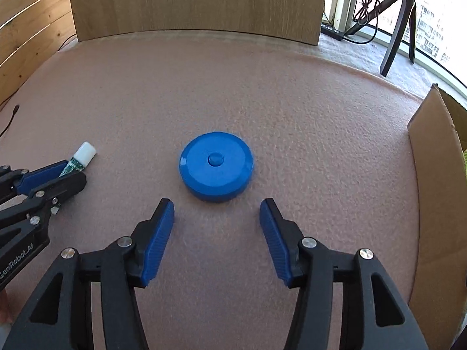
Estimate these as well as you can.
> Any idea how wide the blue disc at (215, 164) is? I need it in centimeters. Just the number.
4.8
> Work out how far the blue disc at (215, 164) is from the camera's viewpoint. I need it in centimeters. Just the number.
13.0
